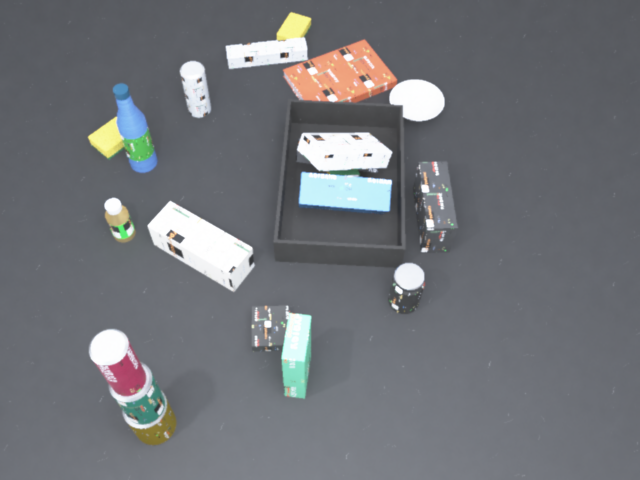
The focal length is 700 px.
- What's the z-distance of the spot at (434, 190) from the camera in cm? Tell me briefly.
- Estimated at 143 cm.
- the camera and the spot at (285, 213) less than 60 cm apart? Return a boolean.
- false
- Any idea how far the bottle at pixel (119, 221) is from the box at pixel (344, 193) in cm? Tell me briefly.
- That's roughly 45 cm.
